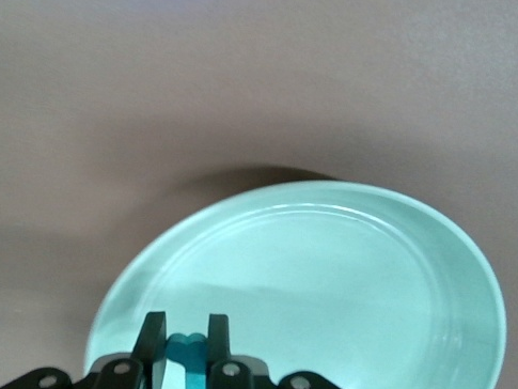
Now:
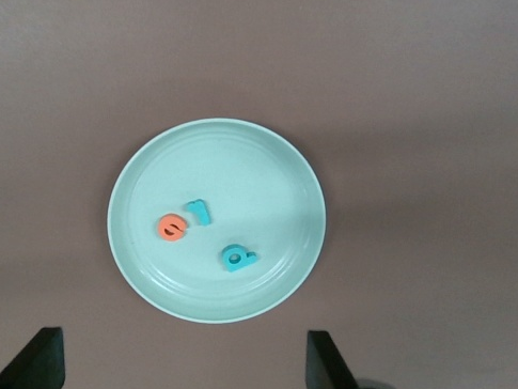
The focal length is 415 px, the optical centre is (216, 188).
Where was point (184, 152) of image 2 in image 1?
[285, 221]
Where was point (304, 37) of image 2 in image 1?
out of view
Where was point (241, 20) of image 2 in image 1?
[498, 17]
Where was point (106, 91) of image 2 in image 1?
[182, 51]
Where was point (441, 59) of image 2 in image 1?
out of view
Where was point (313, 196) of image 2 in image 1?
[474, 369]
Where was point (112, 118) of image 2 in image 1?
[174, 108]
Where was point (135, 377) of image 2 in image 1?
out of view
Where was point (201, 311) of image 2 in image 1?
out of view
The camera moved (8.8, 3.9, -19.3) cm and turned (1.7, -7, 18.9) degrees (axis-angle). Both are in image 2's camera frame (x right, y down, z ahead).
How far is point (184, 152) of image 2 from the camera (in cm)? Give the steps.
Match in image 1: (285, 221)
Lens distortion: small
Without the rotation = (285, 221) rotated by (-1.7, 7, -18.9) degrees = (347, 201)
Shift in x = 347 - 184 = 163 px
Pixels from centre = 347 - 216 = 131 px
Depth = (focal length * move right - pixels from centre * move ahead) / shift = (415 * 8.8 - 131 * (-19.3)) / 163 = (3652 - (-2528.3)) / 163 = 6180.3 / 163 = 37.9 cm
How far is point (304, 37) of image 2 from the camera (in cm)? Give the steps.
Match in image 1: out of view, so can't triangulate
Depth by eye: about 35.9 cm
